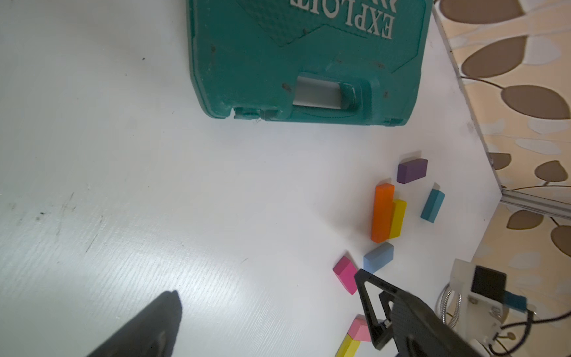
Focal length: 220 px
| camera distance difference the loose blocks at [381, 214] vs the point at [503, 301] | 3.8 inches |
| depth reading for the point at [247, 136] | 8.7 inches |
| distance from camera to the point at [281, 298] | 11.6 inches |
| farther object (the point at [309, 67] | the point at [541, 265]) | The point at [541, 265] |
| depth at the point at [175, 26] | 6.8 inches |
